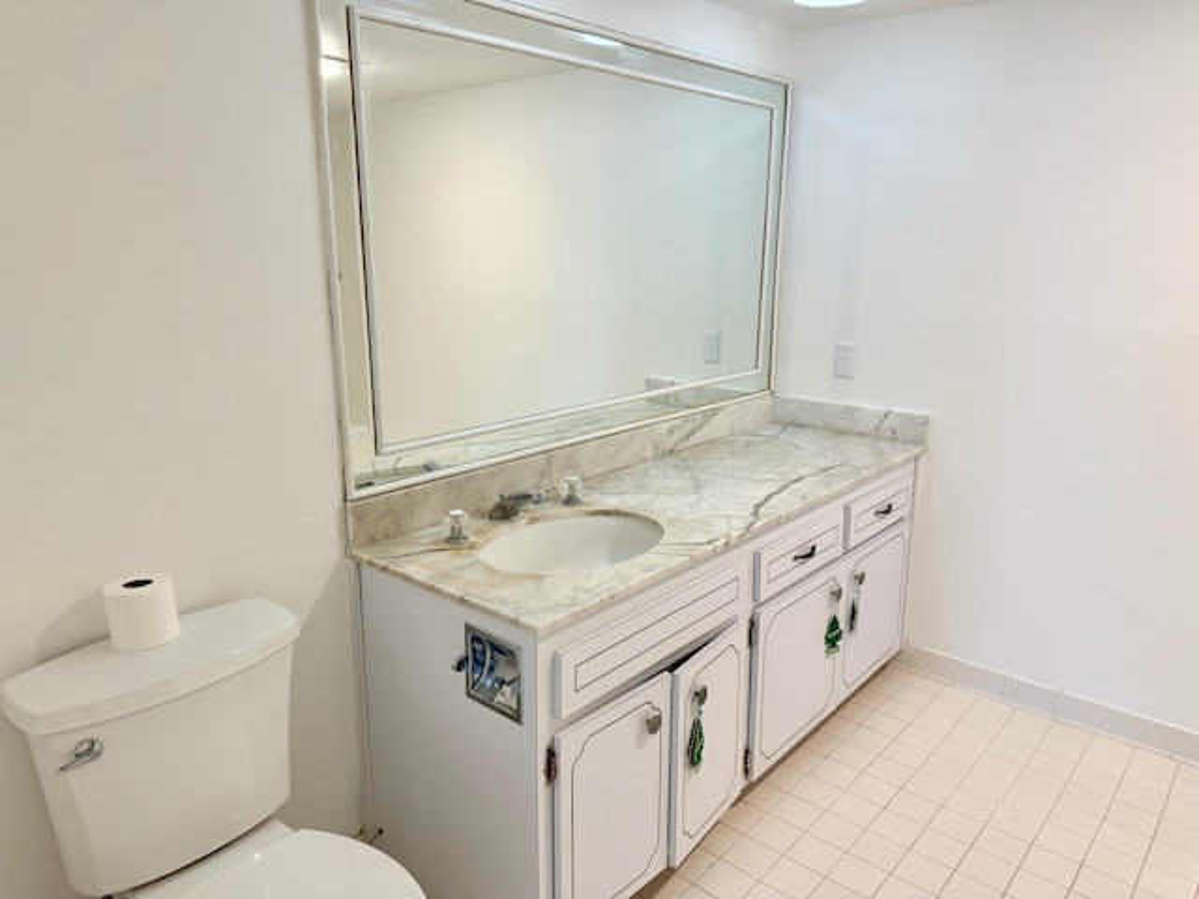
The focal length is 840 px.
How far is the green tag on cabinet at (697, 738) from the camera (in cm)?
184.9
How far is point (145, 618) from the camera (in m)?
1.37
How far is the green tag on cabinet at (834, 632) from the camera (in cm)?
237.9
